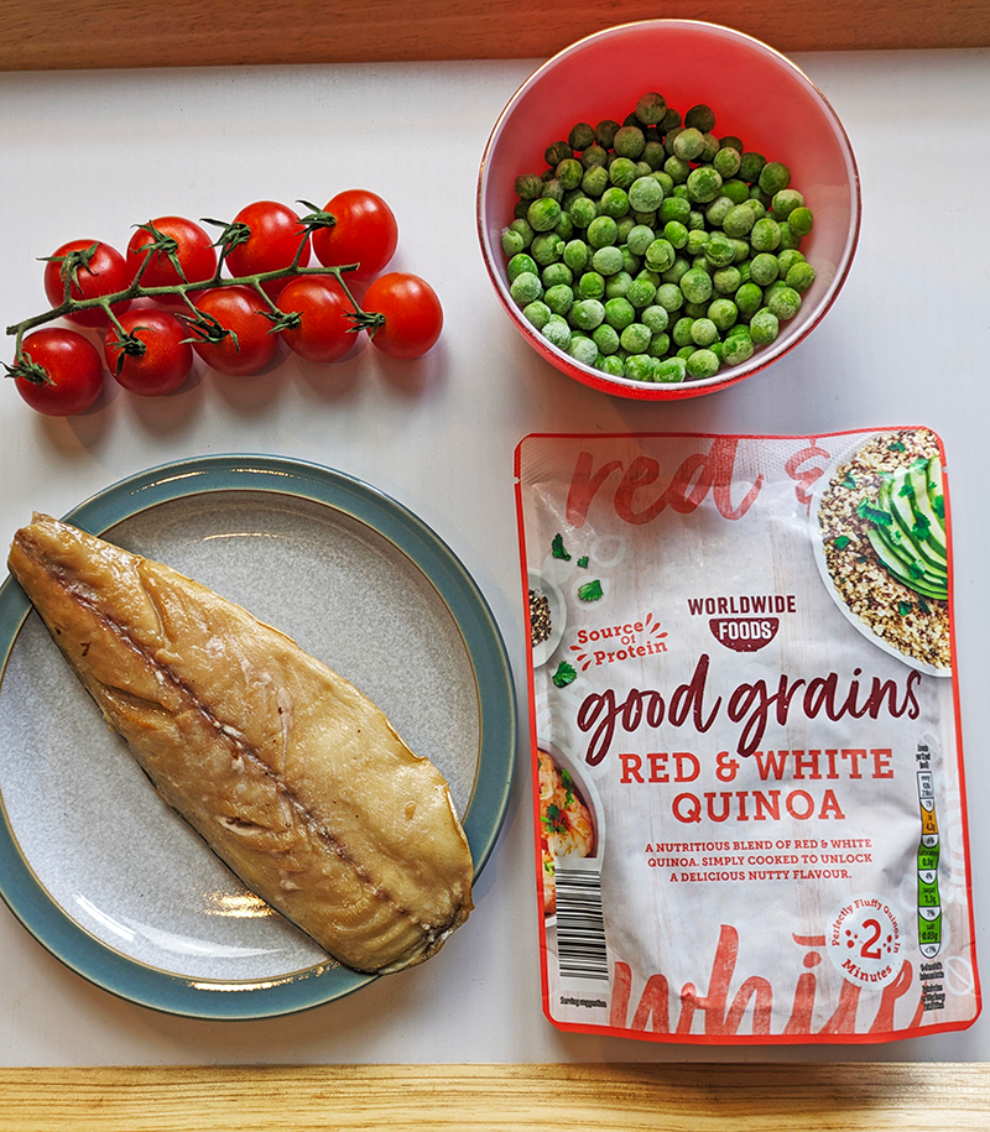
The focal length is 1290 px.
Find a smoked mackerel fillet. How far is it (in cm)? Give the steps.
Location: (258, 750)
Opposite edges: (24, 527), (451, 932)
Size in the image = sqrt((451 - 24)^2 + (932 - 527)^2) = 589 px
True size ≈ 18.8 cm
Distance = focal length * true size / size in the image = 1290 * 18.8 / 589 = 41.2 cm
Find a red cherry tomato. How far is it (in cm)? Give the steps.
Location: (58, 373)
Opposite edges: (21, 343), (93, 401)
Size in the image = sqrt((93 - 21)^2 + (401 - 343)^2) = 92 px
True size ≈ 3.1 cm
Distance = focal length * true size / size in the image = 1290 * 3.1 / 92 = 43.5 cm
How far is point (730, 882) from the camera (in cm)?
42.1
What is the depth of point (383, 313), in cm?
42.6
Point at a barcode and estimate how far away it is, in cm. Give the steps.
Location: (581, 924)
Opposite edges: (576, 869), (585, 977)
Size in the image = sqrt((585 - 576)^2 + (977 - 869)^2) = 108 px
True size ≈ 3.6 cm
Distance = focal length * true size / size in the image = 1290 * 3.6 / 108 = 43.0 cm
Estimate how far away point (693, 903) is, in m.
0.421
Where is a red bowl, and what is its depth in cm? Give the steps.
Location: (686, 83)
Opposite edges: (496, 124), (856, 194)
Size in the image = sqrt((856 - 496)^2 + (194 - 124)^2) = 367 px
True size ≈ 11.6 cm
Distance = focal length * true size / size in the image = 1290 * 11.6 / 367 = 40.8 cm
